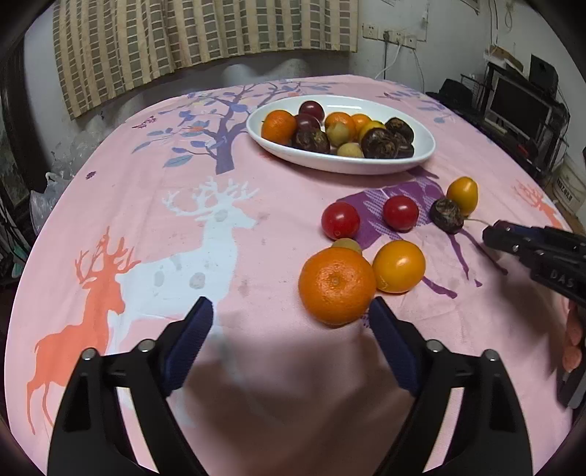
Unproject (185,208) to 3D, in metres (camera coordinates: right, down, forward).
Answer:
(-0.104, -0.032, 0.207)

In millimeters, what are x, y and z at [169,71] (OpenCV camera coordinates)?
(-450, -633, 570)

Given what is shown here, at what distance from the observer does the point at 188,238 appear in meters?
0.18

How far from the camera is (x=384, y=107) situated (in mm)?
316

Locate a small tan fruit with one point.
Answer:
(346, 243)

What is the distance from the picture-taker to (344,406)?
98 mm

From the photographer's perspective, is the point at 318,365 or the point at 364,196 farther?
the point at 364,196

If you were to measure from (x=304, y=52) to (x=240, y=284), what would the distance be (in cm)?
109.7

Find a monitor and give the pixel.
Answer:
[520, 102]

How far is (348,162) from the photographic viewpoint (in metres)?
0.19

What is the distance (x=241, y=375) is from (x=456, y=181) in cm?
25.2

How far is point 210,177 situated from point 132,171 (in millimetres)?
146

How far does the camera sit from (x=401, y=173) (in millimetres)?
230

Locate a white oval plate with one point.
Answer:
(421, 161)

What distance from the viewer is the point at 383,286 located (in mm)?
134

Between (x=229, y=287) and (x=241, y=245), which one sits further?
(x=241, y=245)

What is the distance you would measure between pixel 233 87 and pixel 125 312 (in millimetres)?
600

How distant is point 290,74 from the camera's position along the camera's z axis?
848 millimetres

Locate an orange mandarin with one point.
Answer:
(336, 285)

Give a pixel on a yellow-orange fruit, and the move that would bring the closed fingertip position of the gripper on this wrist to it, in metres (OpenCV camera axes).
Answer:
[399, 265], offset (0.068, -0.019, -0.003)

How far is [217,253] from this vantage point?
0.17 meters

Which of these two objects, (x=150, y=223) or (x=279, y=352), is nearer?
(x=279, y=352)
